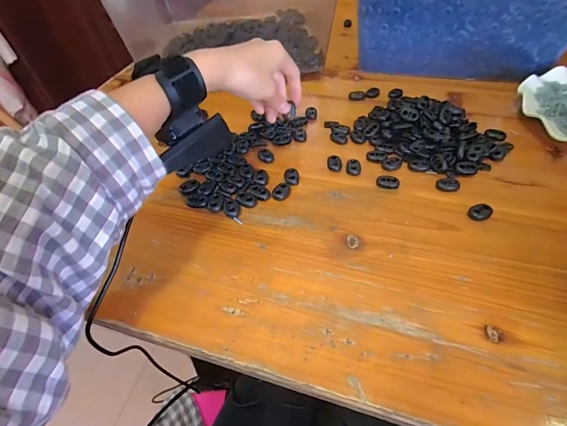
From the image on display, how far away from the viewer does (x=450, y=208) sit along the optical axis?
0.307m

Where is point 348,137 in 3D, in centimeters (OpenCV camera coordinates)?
(7.6, -8.8, 38.4)

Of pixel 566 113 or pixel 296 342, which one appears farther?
pixel 566 113

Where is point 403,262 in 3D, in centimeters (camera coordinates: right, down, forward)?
(9.9, 4.0, 27.1)

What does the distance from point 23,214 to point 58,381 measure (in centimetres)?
8.8

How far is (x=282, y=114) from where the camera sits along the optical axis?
37.1 cm

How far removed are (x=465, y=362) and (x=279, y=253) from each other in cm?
15.4

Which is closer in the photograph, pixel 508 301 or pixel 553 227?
pixel 508 301

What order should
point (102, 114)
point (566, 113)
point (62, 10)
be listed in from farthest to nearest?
point (62, 10) > point (566, 113) > point (102, 114)

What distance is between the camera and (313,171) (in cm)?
35.1

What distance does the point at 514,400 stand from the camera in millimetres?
200

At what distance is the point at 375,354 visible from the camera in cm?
22.2

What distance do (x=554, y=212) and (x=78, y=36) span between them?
5.116 feet

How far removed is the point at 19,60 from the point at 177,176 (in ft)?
4.243

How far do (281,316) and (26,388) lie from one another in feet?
0.488

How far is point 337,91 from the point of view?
0.464 meters

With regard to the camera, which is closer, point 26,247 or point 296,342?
point 26,247

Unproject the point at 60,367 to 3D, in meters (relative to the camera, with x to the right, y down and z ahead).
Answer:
(-0.116, 0.080, 0.171)

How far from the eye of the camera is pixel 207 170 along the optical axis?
35.2 cm

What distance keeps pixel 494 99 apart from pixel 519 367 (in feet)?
1.131

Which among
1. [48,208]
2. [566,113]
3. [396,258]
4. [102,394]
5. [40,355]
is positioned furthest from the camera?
[102,394]

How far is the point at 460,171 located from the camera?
1.088ft

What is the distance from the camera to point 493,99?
0.423 metres
